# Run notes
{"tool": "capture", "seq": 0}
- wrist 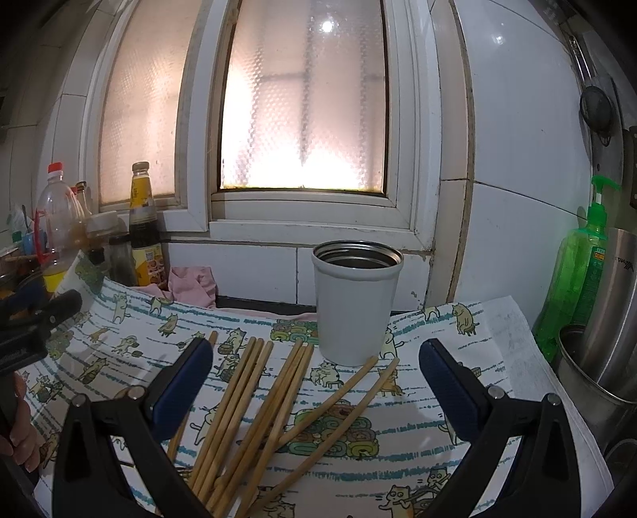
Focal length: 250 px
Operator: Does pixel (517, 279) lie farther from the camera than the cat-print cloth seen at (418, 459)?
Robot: yes
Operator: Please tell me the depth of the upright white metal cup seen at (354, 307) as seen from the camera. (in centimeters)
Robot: approx. 20.9 cm
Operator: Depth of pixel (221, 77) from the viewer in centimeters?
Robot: approx. 32.8 cm
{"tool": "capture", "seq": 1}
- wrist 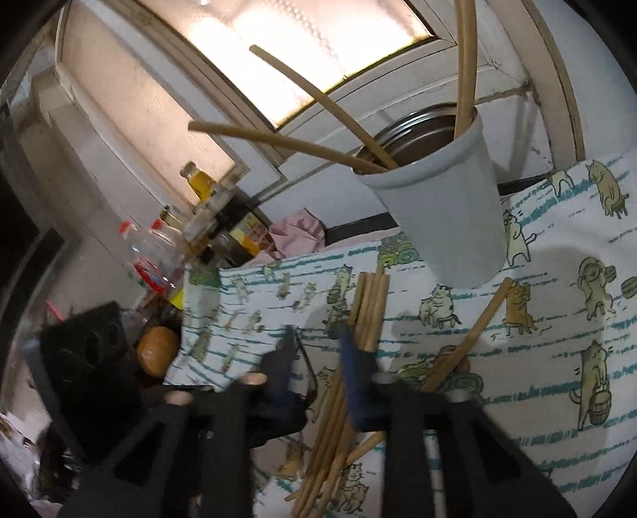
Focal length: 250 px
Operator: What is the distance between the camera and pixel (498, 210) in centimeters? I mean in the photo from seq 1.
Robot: approx. 11.7 cm
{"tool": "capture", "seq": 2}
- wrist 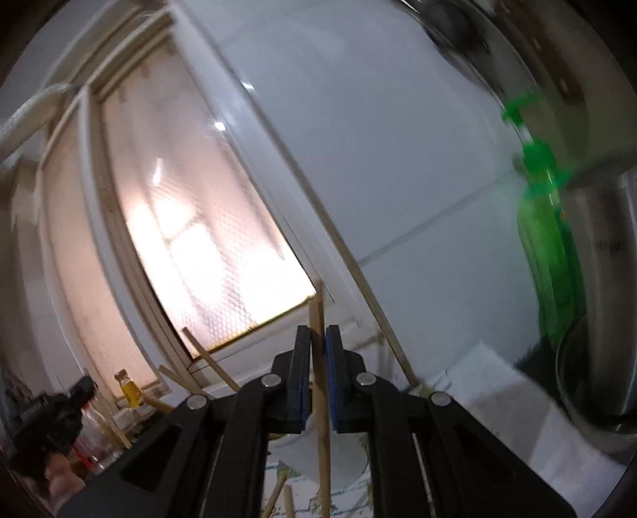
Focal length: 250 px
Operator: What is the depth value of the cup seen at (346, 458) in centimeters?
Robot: approx. 19.7 cm
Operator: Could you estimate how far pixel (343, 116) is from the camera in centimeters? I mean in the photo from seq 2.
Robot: approx. 21.0 cm
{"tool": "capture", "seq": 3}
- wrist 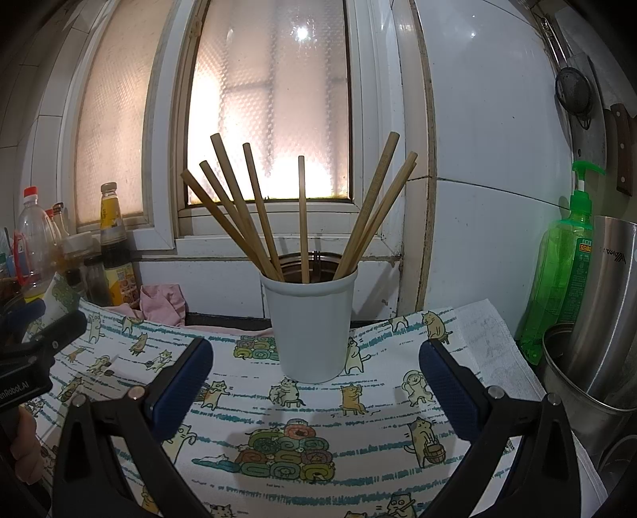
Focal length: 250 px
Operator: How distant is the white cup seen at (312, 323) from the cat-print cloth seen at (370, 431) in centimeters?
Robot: approx. 10.6 cm
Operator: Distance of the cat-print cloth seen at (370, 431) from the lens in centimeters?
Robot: approx. 16.6 cm
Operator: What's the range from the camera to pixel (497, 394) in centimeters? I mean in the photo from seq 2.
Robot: approx. 15.4 cm
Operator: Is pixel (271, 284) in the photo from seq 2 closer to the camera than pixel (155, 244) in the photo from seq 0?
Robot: no
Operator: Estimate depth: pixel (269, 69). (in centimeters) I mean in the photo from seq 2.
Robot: approx. 20.8 cm
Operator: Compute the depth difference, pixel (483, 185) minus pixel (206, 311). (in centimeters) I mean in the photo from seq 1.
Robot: approx. -31.5 cm
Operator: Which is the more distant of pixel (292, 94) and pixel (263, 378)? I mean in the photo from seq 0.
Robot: pixel (292, 94)
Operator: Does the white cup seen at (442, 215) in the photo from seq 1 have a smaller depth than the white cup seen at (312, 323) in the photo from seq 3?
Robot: yes
